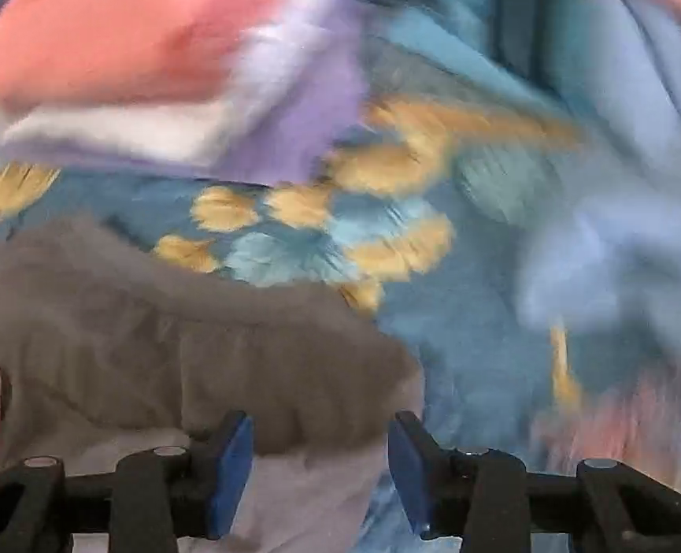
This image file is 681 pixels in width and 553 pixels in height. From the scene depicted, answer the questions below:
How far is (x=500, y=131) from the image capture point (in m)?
0.326

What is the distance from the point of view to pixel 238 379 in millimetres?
229

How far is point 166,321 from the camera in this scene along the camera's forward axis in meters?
0.260

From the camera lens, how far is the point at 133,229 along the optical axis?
1.047 ft

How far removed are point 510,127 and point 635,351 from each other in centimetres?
15.6

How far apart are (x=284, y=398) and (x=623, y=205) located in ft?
0.534

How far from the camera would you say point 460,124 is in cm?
33.2

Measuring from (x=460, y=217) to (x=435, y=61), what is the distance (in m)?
0.131

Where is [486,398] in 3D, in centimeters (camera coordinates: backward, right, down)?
(-23.8, 6.2, 5.1)

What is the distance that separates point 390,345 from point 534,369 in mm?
65

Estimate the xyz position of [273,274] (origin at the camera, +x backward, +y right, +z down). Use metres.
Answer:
(-0.287, -0.033, -0.001)

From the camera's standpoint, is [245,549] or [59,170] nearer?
[245,549]

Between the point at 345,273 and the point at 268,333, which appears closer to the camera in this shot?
the point at 268,333

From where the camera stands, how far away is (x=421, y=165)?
31.7 centimetres

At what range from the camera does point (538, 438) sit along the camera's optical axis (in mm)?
223

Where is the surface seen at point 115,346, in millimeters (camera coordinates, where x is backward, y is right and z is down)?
(-256, -104, 32)

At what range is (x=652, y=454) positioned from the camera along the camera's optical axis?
204 mm

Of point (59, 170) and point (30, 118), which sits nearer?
point (30, 118)

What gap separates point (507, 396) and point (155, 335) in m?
0.157

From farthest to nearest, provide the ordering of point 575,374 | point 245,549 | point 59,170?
1. point 59,170
2. point 575,374
3. point 245,549

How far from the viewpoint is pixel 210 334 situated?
248 mm

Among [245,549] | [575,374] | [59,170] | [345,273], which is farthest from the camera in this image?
[59,170]

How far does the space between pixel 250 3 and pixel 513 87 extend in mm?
163
